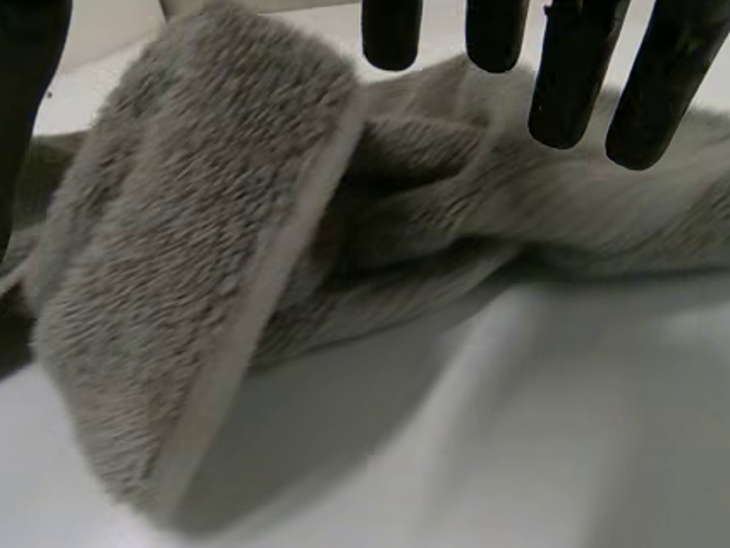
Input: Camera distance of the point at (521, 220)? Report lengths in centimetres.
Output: 22.4 cm
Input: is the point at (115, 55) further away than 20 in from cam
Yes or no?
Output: yes
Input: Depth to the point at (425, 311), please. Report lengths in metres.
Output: 0.237 m
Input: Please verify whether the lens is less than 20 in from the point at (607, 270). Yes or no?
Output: yes
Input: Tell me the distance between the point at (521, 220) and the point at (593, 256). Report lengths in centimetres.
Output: 2.8 cm
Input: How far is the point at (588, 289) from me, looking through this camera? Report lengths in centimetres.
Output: 22.7 cm
